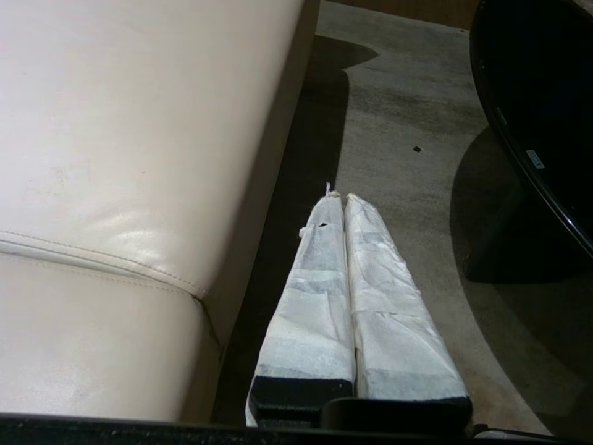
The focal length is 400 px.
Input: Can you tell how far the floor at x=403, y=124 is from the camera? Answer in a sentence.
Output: The range from the camera to the floor at x=403, y=124 is 106.2 cm.
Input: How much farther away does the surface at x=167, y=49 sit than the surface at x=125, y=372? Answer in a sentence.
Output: The additional distance from the camera to the surface at x=167, y=49, beyond the surface at x=125, y=372, is 16.9 cm.
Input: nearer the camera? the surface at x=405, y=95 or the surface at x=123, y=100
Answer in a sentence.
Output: Looking at the surface at x=405, y=95 and the surface at x=123, y=100, what sits nearer the lens is the surface at x=123, y=100.
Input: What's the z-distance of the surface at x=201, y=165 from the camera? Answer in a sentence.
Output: In camera coordinates, the surface at x=201, y=165 has a depth of 37.0 cm.
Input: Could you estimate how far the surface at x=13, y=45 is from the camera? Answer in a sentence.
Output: The z-distance from the camera to the surface at x=13, y=45 is 42.6 cm.
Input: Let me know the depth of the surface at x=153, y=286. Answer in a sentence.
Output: The camera depth at the surface at x=153, y=286 is 31.1 cm.
